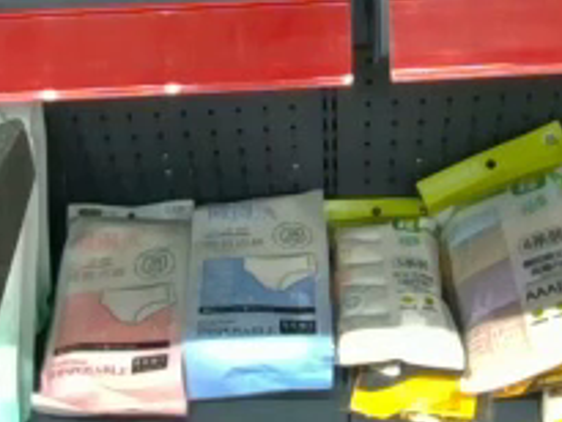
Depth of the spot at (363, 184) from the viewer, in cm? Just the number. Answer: 88.0
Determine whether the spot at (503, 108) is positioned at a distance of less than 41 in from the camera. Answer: yes
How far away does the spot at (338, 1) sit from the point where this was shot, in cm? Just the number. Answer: 39.2
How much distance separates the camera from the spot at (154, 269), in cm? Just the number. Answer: 79.3
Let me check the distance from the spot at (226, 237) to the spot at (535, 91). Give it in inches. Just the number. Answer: 12.0
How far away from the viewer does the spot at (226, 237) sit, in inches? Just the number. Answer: 31.9
